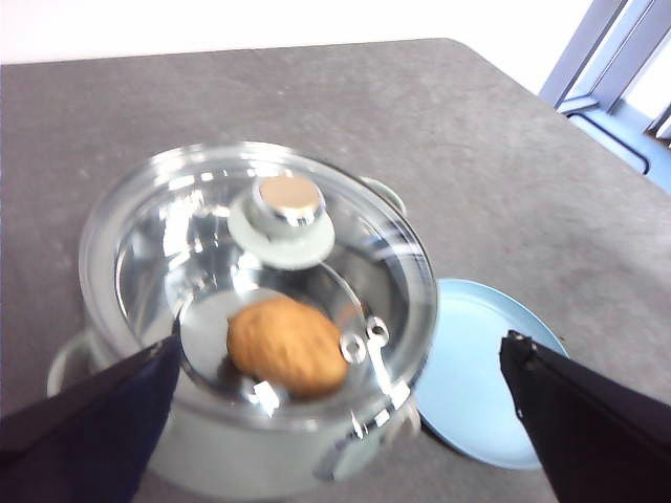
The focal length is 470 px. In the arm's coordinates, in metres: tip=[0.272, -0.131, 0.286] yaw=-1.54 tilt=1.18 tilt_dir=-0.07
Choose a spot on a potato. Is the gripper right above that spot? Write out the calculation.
Potato: at (288, 344)
Going straight down, the gripper lands: below the image
Error right in the image ≈ 0.002 m
Error up in the image ≈ 0.114 m
Image right, in the arm's axes = (cos(yaw), sin(yaw)) = (cos(-1.54), sin(-1.54)) = (0.031, -1.000)
Image up, in the arm's axes = (-sin(yaw), cos(yaw)) = (1.000, 0.031)
Move = error right × image right + error up × image up = 0.002 × (0.031, -1.000) + 0.114 × (1.000, 0.031) = (0.114, 0.002) m
Goal = tip + move = (0.272, -0.131) + (0.114, 0.002) = (0.386, -0.129) m
Distance to move = √(0.114² + 0.002²) = 0.114 m
Lined up (within 0.02 m)? 0.114 ≥ 0.02, so no
